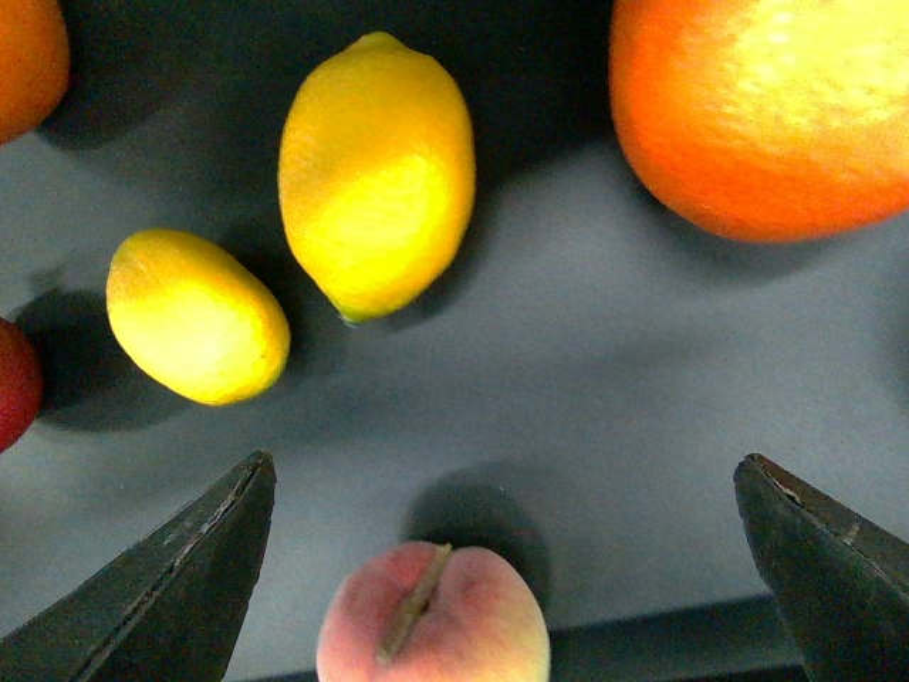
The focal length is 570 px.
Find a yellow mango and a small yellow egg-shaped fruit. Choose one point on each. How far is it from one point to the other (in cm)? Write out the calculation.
Yellow mango: pixel (377, 171), depth ~ 16.3 cm
Small yellow egg-shaped fruit: pixel (196, 317), depth ~ 20.1 cm
Difference across the image ~ 8.0 cm
Depth difference = 20.1 - 16.3 = 3.8 cm
Straight-line distance = sqrt(difference across the image**2 + depth difference**2) = sqrt(8.0**2 + 3.8**2) = 8.9 cm
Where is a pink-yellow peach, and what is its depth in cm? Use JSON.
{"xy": [433, 618], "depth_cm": 18.1}
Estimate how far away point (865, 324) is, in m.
0.18
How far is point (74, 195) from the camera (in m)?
0.26
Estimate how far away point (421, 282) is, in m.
0.18
